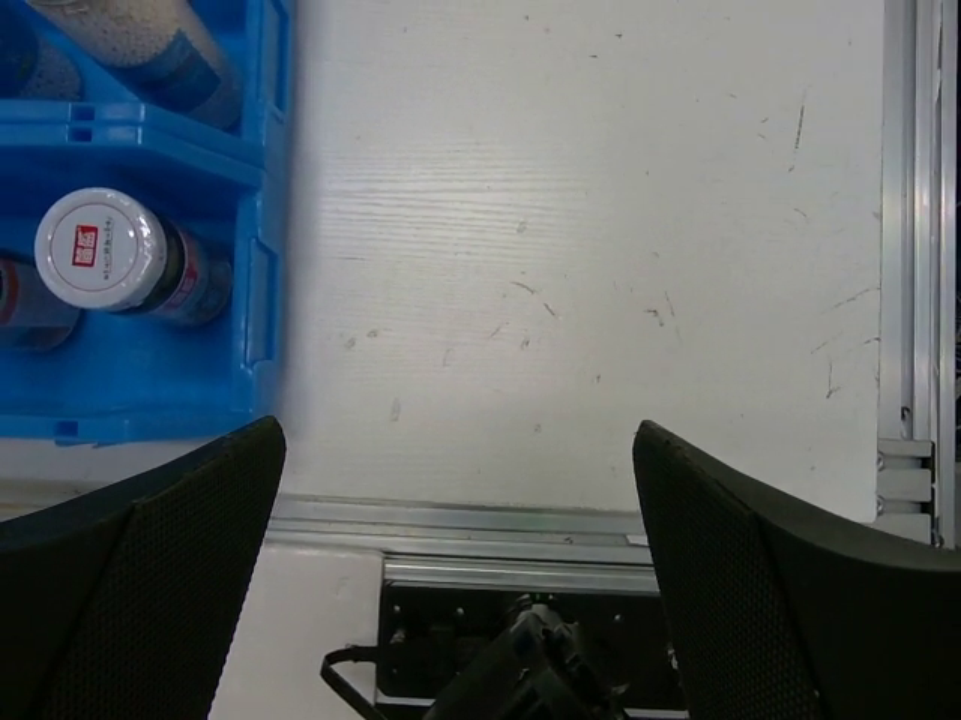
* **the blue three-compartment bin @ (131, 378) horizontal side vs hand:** left
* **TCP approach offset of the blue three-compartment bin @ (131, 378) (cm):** 15.3
